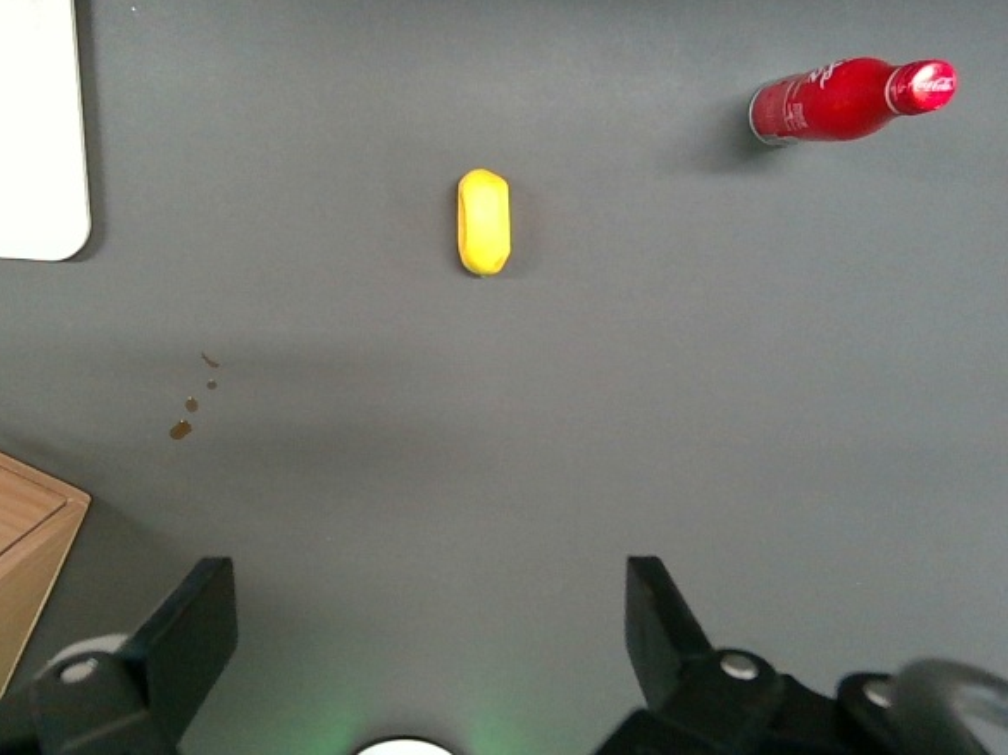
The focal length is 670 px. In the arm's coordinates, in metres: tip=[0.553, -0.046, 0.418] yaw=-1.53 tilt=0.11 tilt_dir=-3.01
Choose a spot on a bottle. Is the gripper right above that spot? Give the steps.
Bottle: pixel (848, 99)
Spot straight below the gripper: (450, 289)
Error right in the picture ~ 0.252 m
Error up in the picture ~ 0.136 m
Picture right, in the arm's axes = (cos(yaw), sin(yaw)) = (cos(-1.53), sin(-1.53)) = (0.041, -0.999)
Picture up, in the arm's axes = (-sin(yaw), cos(yaw)) = (0.999, 0.041)
Move = error right * picture right + error up * picture up = 0.252 * (0.041, -0.999) + 0.136 * (0.999, 0.041) = (0.146, -0.246) m
Goal = tip + move = (0.553, -0.046) + (0.146, -0.246) = (0.699, -0.292) m
Distance to move = sqrt(0.146**2 + (-0.246)**2) = 0.286 m
Lined up (within 0.02 m)? 0.286 >= 0.02, so no
